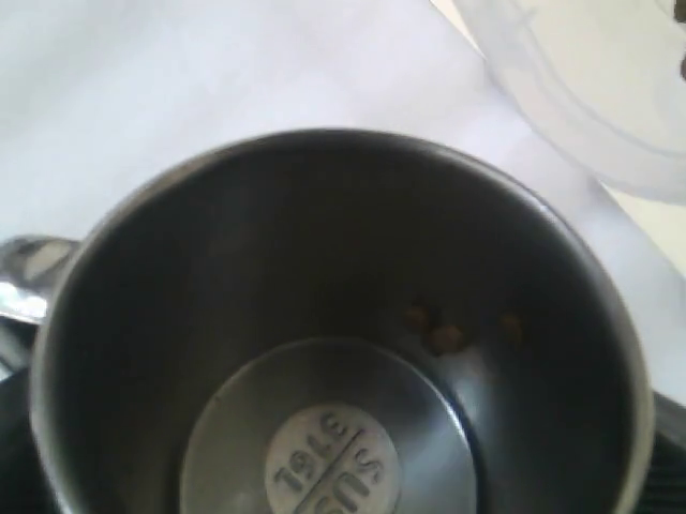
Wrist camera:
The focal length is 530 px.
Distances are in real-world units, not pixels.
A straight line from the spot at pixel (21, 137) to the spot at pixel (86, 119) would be 6cm long.
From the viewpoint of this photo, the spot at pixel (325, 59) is 48cm away.
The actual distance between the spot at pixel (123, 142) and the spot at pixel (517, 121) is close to 35cm.
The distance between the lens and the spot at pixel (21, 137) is 48cm.
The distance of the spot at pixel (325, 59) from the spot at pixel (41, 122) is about 26cm.
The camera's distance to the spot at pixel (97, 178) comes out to 47cm.
